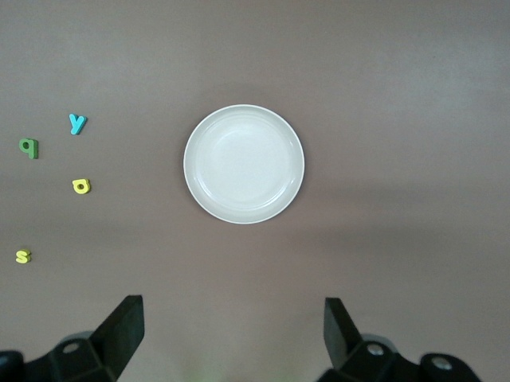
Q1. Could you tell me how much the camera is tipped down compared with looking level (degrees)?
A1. 77

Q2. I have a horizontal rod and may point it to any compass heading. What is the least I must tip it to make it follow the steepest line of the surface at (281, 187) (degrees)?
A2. 24

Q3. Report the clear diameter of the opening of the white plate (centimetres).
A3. 18.7

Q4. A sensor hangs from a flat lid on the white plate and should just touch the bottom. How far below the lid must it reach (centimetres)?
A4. 1.8

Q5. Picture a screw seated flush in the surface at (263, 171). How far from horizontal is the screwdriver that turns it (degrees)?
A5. 89

